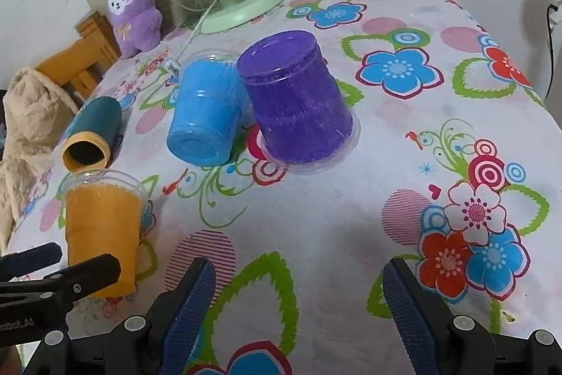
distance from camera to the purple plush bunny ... 49 cm
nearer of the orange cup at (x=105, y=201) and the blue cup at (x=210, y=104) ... The orange cup
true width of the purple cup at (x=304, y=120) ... 6 cm
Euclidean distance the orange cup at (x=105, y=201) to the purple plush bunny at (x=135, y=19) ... 52 cm
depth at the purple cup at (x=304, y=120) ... 18 cm
